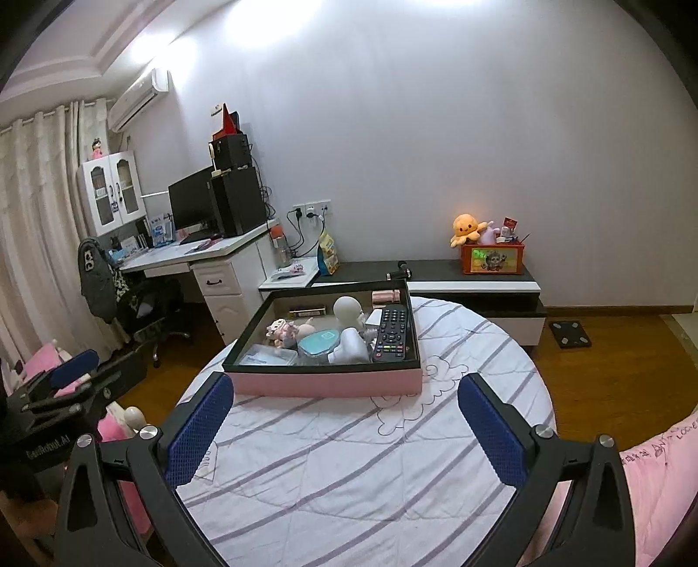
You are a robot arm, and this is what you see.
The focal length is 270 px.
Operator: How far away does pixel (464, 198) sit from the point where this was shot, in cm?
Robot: 126.2 centimetres, roughly.
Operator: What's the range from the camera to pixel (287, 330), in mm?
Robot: Pixel (287, 330) sits about 459 millimetres away.
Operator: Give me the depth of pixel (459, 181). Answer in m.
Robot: Maybe 1.229 metres.
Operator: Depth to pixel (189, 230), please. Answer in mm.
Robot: 1795 millimetres from the camera.
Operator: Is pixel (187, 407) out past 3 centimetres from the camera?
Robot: Yes.
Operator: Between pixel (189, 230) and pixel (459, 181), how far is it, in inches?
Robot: Around 74.4 inches.
